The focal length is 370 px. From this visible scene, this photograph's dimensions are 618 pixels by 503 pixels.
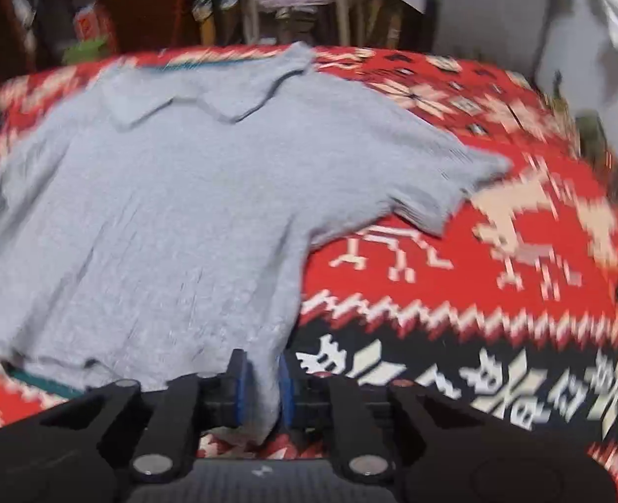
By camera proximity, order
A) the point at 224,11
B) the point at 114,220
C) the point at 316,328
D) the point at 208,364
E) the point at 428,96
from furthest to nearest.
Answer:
the point at 224,11, the point at 428,96, the point at 114,220, the point at 316,328, the point at 208,364

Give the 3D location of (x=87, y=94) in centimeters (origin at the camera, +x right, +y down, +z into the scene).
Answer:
(-28.7, -21.5, 39.2)

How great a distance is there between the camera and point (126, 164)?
11.68 inches

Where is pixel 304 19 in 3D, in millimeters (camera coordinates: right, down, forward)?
(15, -1056, 1432)

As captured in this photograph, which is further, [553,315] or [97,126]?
[97,126]

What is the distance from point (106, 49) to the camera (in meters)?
1.462

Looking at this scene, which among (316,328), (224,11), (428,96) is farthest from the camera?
(224,11)

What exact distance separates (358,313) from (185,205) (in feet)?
0.483

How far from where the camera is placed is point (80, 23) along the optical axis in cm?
149.6

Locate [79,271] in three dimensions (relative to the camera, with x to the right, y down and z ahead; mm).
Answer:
(-160, 13, 222)

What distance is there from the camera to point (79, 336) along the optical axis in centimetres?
19.1

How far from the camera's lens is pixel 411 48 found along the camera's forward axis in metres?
1.487

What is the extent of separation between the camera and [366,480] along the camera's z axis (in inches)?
2.05

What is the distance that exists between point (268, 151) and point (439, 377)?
219 mm

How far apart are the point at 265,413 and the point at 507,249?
0.658ft

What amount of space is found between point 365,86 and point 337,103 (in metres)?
0.046

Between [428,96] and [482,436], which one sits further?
[428,96]

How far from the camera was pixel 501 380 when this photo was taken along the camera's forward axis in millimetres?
181

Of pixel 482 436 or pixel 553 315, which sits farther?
pixel 553 315

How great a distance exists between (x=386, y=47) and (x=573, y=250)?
1.550 meters

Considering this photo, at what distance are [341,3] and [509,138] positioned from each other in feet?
3.183

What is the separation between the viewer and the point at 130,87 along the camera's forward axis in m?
0.385

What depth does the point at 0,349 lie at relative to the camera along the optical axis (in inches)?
7.03
